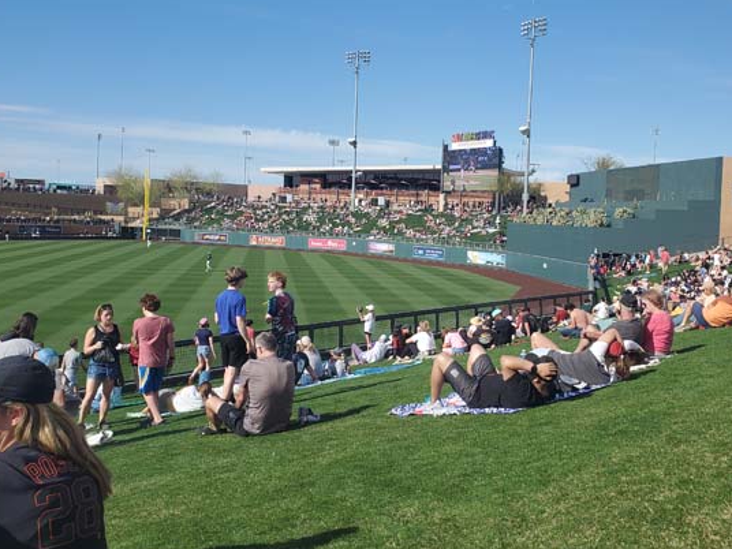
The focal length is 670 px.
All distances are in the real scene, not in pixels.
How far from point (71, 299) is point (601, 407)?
26769 millimetres

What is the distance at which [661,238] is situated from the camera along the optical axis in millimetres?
39577

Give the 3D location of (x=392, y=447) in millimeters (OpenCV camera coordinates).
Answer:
(262, 1636, 6503)

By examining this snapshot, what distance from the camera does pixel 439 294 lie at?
113 ft

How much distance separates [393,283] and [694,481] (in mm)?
34531

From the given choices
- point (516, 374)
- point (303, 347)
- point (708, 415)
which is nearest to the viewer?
point (708, 415)

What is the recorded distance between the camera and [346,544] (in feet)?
14.7

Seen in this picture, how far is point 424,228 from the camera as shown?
222 ft

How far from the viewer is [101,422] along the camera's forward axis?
9.85 metres

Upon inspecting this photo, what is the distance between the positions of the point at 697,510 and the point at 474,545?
1.38 metres

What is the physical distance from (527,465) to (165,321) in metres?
6.16

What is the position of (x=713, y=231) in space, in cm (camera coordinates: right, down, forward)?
(2192, -268, 4093)

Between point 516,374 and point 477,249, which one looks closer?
point 516,374

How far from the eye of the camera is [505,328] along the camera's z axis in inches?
602

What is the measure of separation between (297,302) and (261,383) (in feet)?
74.5

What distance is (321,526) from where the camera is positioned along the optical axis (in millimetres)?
4814

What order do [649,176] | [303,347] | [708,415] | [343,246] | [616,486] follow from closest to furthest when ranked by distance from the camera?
1. [616,486]
2. [708,415]
3. [303,347]
4. [649,176]
5. [343,246]

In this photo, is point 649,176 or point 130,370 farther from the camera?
point 649,176

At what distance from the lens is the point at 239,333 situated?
9.91 metres

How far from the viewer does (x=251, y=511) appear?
530 centimetres

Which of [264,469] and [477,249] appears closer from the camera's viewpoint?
[264,469]

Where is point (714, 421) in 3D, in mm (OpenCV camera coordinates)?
(2954, 1246, 5577)

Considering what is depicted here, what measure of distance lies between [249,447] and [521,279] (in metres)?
38.5
